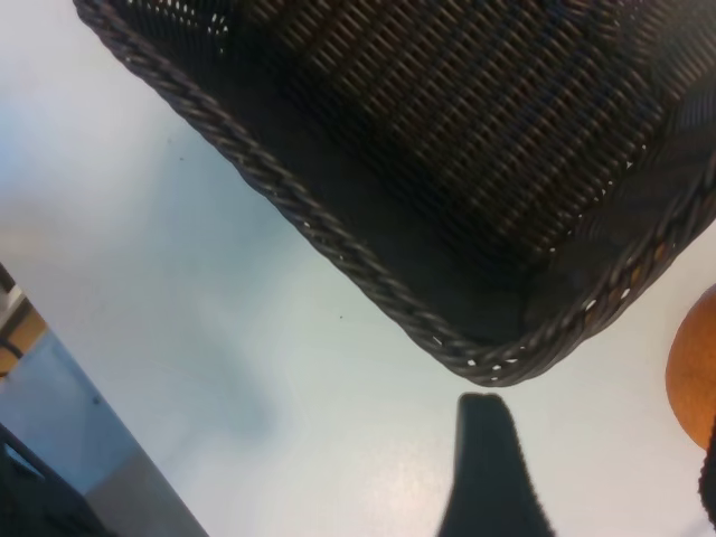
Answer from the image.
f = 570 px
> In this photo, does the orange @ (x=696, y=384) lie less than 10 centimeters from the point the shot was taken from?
no
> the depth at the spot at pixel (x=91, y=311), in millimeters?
326 millimeters
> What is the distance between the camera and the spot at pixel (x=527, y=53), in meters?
0.282 meters
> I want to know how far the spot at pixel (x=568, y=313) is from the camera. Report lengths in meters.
0.200 meters
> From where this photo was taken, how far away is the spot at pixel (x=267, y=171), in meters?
0.224 meters
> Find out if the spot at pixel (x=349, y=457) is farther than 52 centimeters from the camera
no
